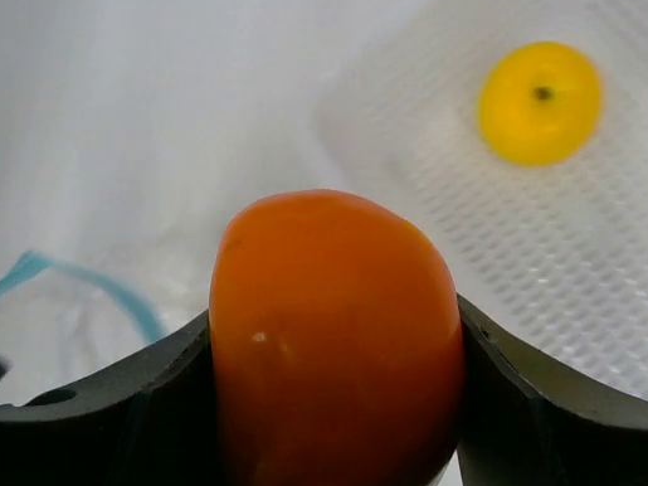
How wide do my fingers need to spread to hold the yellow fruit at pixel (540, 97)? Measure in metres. Edge to edge, the yellow fruit at pixel (540, 97) spans 0.07 meters.
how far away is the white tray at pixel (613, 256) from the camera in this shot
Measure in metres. The camera sees the white tray at pixel (613, 256) at a depth of 0.35 meters.
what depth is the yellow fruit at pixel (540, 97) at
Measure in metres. The yellow fruit at pixel (540, 97) has a depth from the camera of 0.30 meters.
